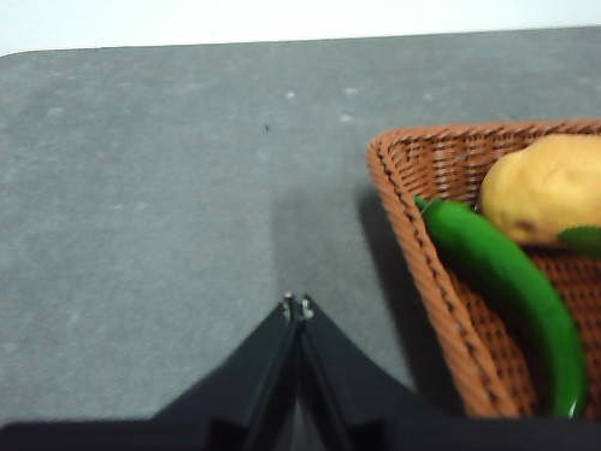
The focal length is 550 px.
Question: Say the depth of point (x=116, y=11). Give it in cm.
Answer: 69.6 centimetres.

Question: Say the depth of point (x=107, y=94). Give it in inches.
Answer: 22.9 inches.

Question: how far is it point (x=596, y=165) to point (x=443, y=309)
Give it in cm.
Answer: 14.6 centimetres.

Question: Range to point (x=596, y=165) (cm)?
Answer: 29.6 centimetres.

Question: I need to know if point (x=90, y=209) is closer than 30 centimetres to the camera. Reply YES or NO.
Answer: NO.

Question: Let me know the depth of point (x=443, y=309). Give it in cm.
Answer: 21.6 centimetres.

